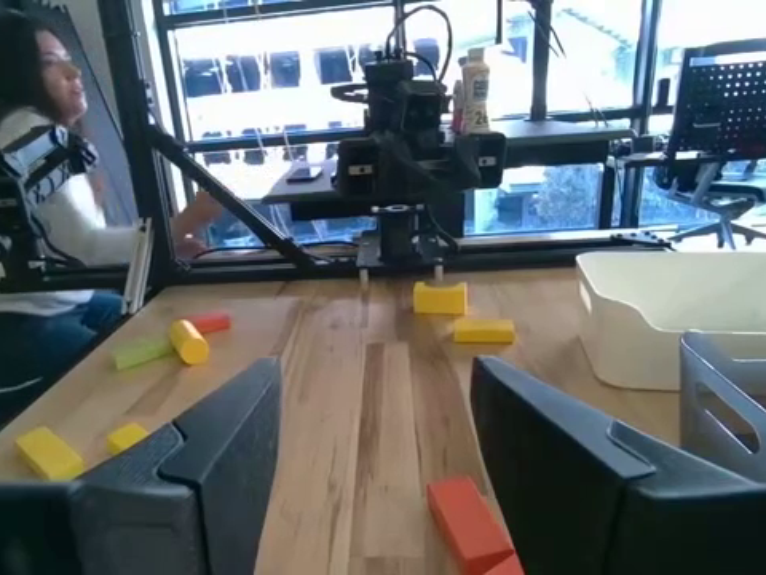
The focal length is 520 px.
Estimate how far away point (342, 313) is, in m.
0.638
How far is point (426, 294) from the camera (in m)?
0.611
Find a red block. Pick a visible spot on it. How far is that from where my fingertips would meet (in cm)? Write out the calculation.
Where the fingertips would meet: pixel (384, 379), depth ≈ 10.9 cm
Red block: pixel (471, 529), depth ≈ 29.1 cm
Ahead = object depth - fingertip depth = 29.1 - 10.9 = 18.2 cm
Right of the fingertips ≈ 6.7 cm
Down from the fingertips ≈ 11.5 cm
Total distance = √(ahead² + right² + down²) = √(18.2² + 6.7² + 11.5²) = 22.5 cm
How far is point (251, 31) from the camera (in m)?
3.429
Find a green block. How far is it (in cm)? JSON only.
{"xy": [144, 350], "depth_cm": 56.2}
